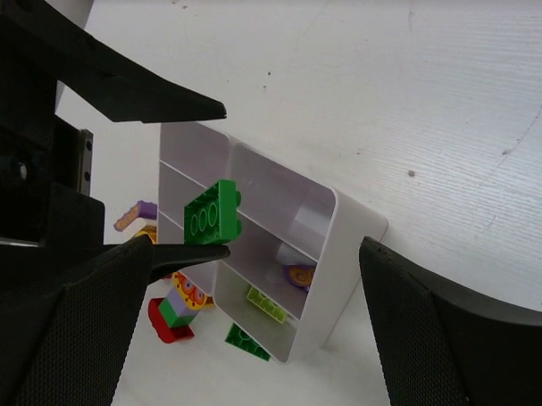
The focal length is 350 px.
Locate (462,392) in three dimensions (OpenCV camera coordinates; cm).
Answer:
(4.0, 4.0, 7.3)

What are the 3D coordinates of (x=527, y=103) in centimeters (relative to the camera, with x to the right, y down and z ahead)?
(20.6, -8.0, 27.9)

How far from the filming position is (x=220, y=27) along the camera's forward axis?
487 millimetres

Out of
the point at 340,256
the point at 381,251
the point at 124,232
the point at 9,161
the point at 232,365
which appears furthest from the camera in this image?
the point at 124,232

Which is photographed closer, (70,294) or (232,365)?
(70,294)

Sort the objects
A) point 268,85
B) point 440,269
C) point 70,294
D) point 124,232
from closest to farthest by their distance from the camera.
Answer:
point 70,294, point 440,269, point 268,85, point 124,232

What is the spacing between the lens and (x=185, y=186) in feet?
1.206

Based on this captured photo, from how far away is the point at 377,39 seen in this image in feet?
1.175

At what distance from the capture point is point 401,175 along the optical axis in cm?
32.4

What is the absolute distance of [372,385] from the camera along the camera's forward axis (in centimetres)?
30.7

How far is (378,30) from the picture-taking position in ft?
1.178

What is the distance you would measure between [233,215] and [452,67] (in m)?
0.260

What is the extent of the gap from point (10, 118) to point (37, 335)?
11.6 centimetres

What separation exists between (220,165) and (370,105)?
162mm

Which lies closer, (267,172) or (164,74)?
(267,172)

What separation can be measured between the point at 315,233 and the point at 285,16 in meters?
0.271

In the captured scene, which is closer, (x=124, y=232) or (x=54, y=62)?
(x=54, y=62)

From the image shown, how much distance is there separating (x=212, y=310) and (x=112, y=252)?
317 mm

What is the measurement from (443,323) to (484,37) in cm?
31.9

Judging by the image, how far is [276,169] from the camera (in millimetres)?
298

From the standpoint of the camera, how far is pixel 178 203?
1.213 feet

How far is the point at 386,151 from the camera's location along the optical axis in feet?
1.100

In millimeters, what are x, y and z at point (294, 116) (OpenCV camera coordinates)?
(26, -98, 397)
